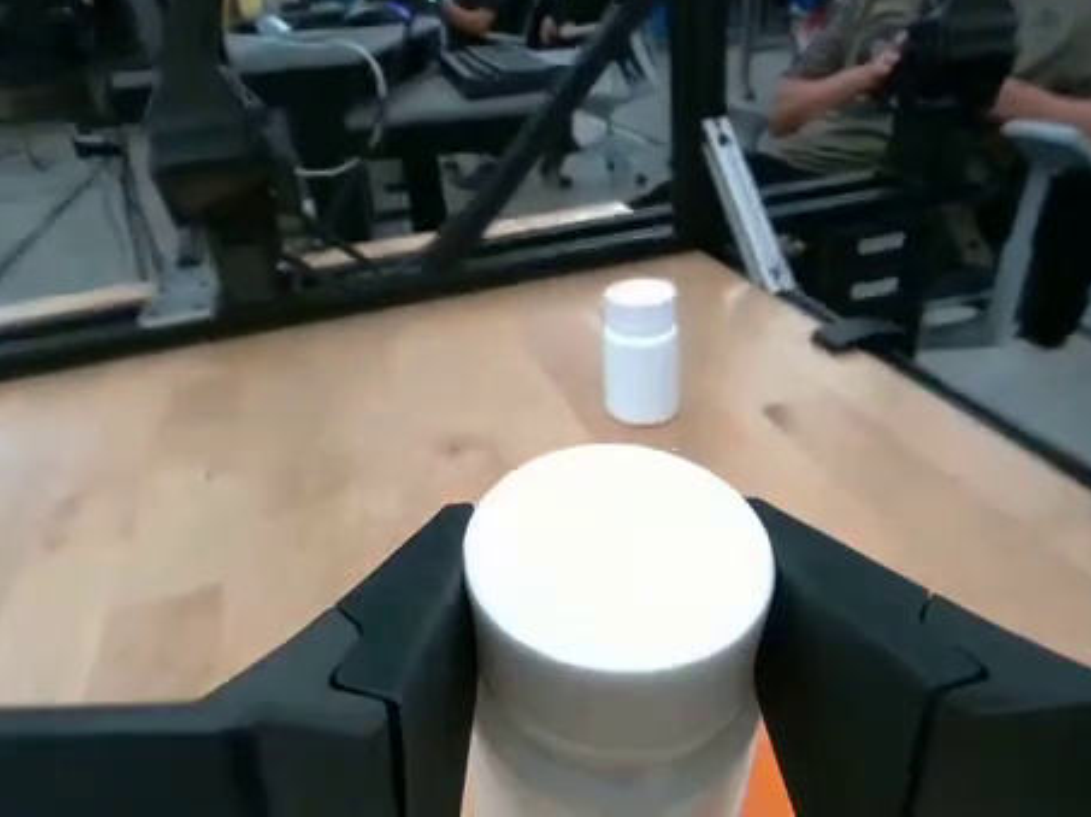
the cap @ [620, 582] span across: 0.031m.
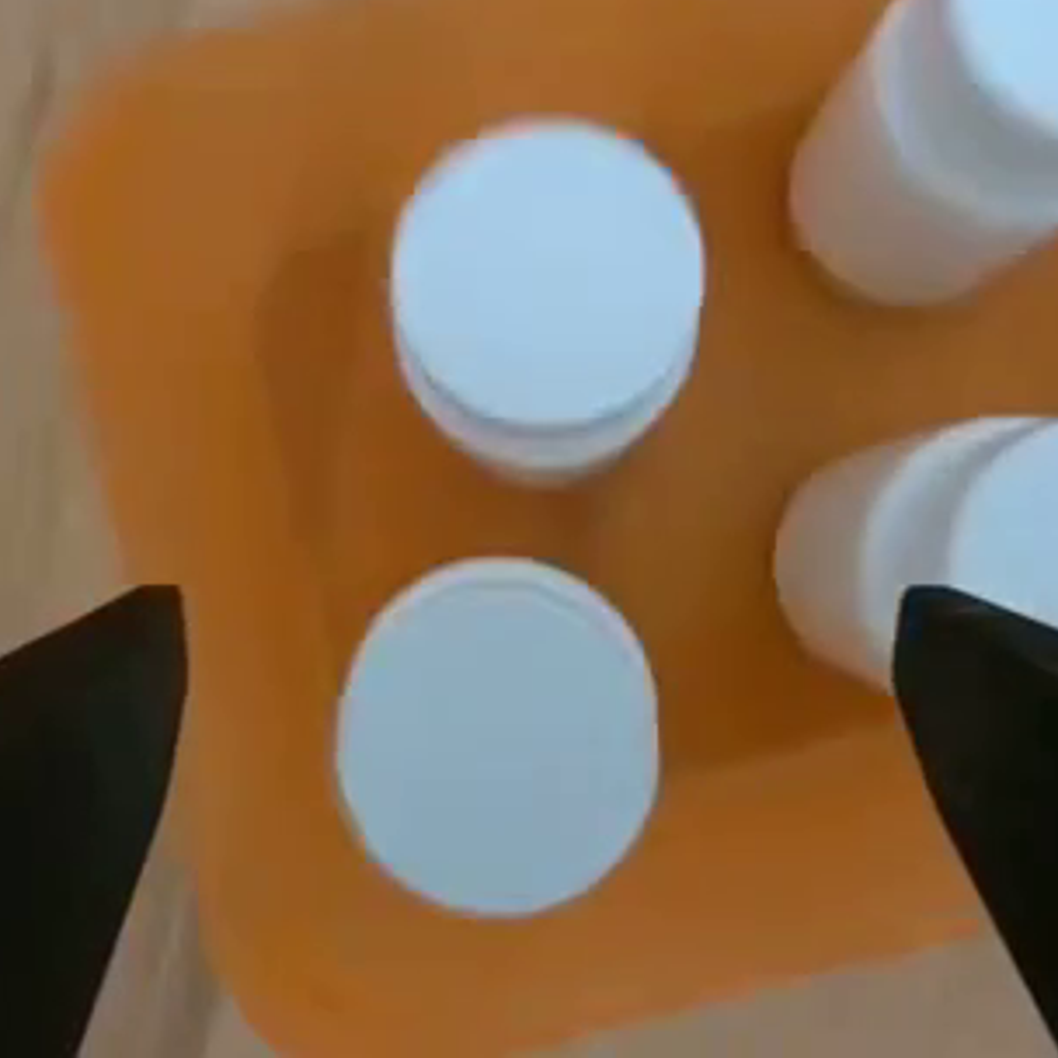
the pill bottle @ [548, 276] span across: 0.034m.
